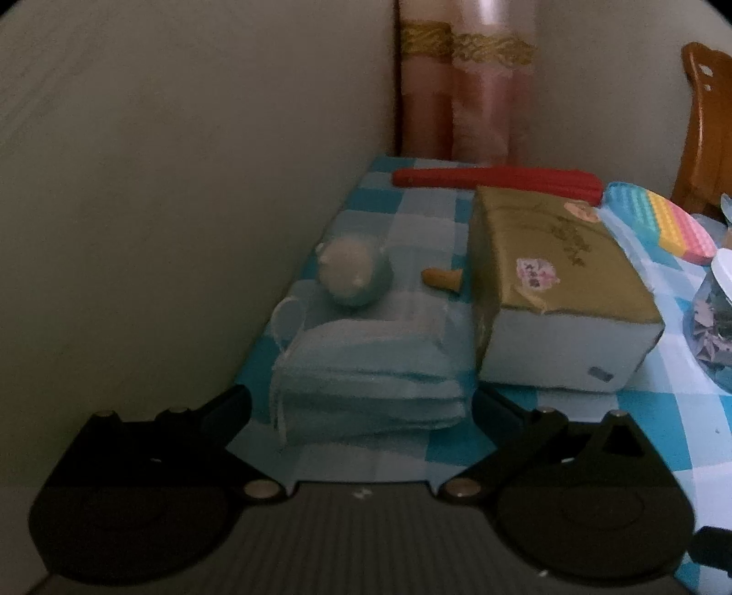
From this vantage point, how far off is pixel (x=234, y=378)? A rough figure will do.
18 centimeters.
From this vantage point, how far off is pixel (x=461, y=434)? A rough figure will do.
15 centimeters.
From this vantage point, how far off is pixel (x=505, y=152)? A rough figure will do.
46 centimeters.
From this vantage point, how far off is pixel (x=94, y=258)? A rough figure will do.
8 centimeters.
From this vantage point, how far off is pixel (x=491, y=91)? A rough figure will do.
39 centimeters.
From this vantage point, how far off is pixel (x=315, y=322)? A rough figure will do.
21 centimeters.
